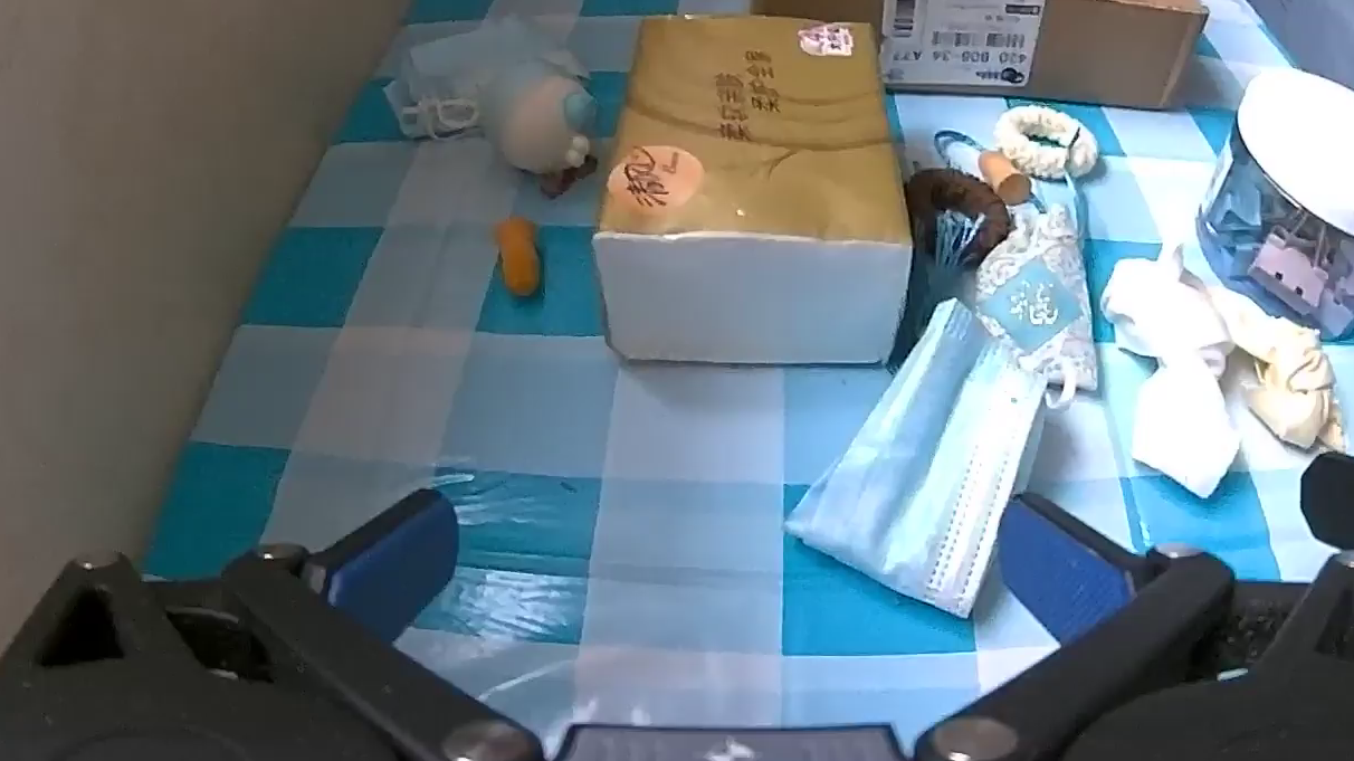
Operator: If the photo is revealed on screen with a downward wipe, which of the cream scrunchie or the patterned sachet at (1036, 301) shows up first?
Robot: The cream scrunchie
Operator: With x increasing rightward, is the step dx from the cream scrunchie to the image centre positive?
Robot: No
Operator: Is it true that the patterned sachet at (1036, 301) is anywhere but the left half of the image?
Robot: Yes
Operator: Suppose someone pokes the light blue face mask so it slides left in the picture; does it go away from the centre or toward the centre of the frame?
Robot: Toward the centre
